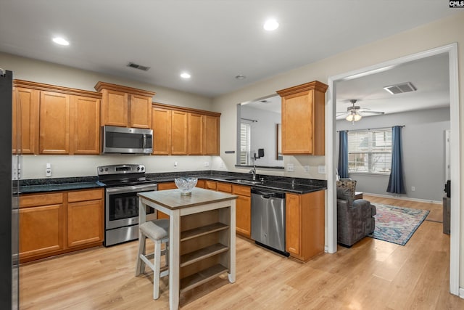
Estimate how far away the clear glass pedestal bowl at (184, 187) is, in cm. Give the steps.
Endpoints: (174, 181), (197, 181)
Physical span ≈ 25.3 cm
Span in pixels = 197 - 174 = 23 px
Focal length ≈ 220 px
Depth = focal length × physical span / span in pixels = 220 × 25.3 / 23 = 242.0 cm
